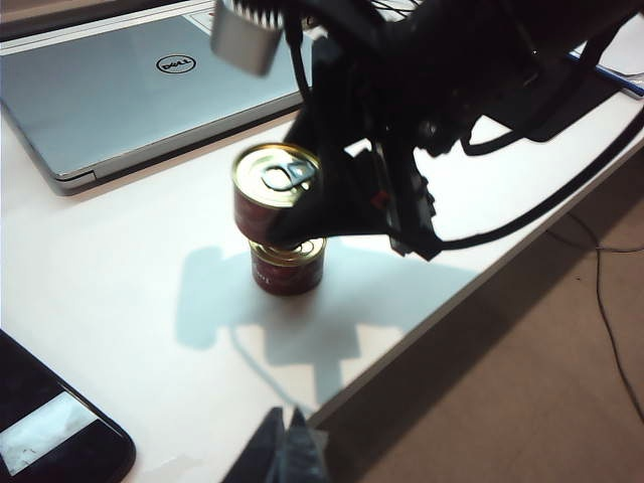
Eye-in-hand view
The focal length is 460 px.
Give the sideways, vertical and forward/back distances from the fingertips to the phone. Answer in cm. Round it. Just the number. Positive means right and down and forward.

-13, 13, 9

